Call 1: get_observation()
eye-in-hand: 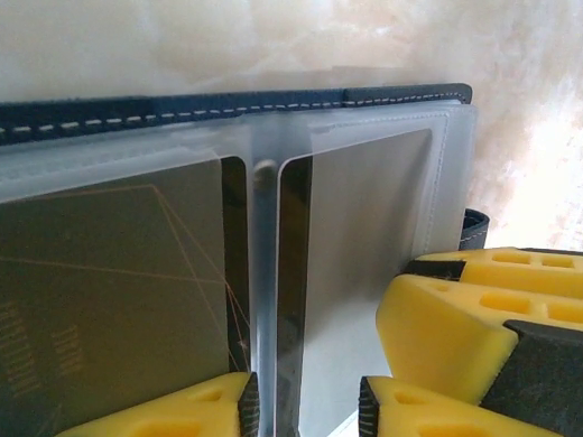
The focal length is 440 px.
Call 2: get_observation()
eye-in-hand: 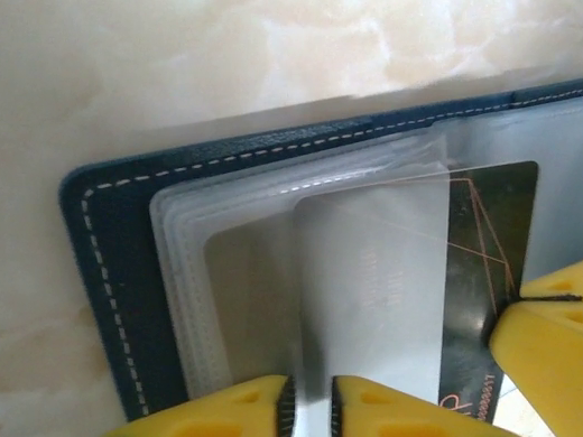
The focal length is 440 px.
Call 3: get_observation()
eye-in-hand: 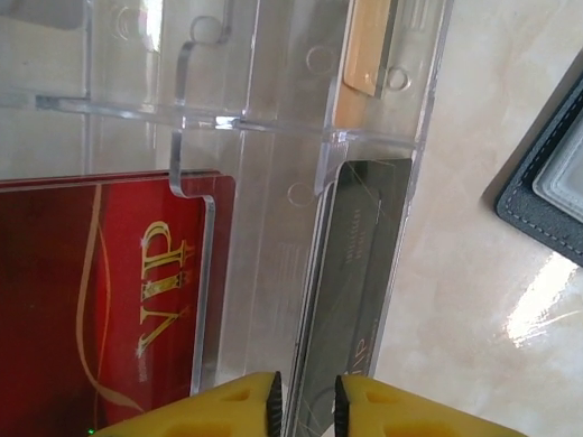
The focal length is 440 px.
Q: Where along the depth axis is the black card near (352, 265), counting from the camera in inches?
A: 4.6
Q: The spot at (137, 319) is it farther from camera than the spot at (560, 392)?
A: no
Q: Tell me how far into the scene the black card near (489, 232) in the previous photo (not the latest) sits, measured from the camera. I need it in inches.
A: 3.8
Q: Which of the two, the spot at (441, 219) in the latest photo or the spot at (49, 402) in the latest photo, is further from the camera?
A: spot at (441, 219) in the latest photo
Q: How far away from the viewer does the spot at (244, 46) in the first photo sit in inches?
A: 3.2
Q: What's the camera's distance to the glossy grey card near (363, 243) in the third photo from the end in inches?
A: 4.2
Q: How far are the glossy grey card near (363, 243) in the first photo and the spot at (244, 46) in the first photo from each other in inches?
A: 2.0
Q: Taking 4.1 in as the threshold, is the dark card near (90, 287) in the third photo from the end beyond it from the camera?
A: no
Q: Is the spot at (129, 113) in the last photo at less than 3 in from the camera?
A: no
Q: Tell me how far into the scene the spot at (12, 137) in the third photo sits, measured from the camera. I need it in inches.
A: 6.2
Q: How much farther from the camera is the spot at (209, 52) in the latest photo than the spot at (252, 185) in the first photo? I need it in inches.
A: 2.6
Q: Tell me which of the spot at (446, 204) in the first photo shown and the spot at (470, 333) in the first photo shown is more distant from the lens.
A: spot at (446, 204) in the first photo shown
